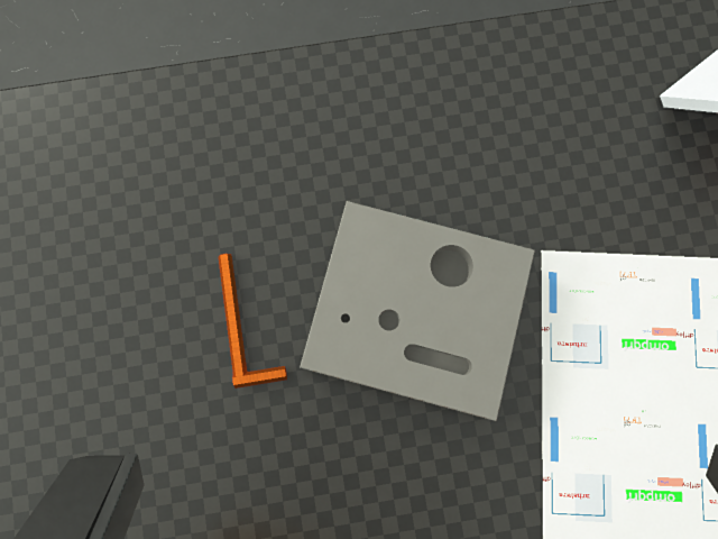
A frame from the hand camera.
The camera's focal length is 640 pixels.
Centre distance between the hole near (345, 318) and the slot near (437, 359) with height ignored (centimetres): 5.1 cm
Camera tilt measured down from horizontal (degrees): 80°
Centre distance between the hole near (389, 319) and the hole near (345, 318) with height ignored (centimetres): 2.2 cm
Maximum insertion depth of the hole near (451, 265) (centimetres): 1.4 cm
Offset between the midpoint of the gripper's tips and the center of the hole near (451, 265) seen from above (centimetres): 8.1 cm
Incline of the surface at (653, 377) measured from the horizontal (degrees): 0°
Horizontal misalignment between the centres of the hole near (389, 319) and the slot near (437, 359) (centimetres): 3.2 cm
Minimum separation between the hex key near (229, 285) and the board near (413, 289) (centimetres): 0.9 cm
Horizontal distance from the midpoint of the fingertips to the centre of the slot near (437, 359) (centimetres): 3.9 cm
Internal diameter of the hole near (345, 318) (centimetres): 0.5 cm
